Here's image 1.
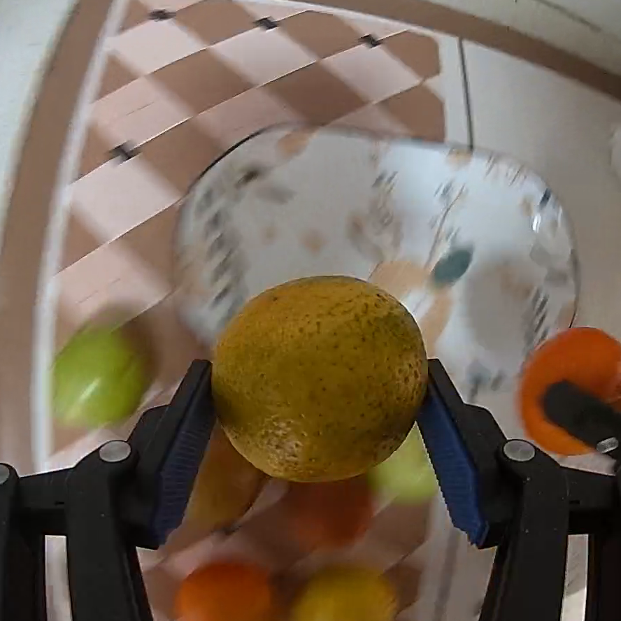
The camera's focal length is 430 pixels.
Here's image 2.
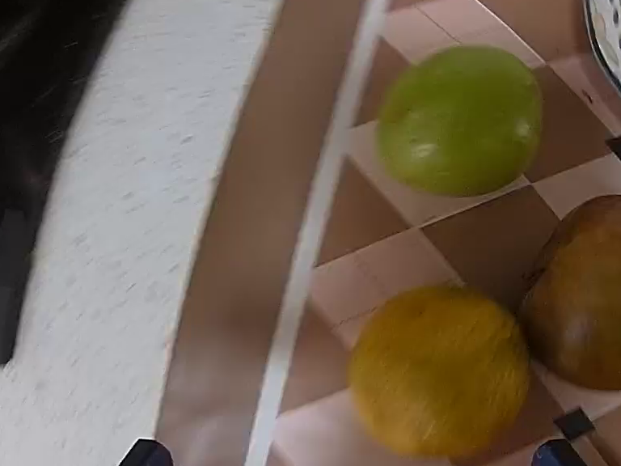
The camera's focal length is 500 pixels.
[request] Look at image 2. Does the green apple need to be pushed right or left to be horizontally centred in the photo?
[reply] Left.
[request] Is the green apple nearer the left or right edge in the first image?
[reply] Left.
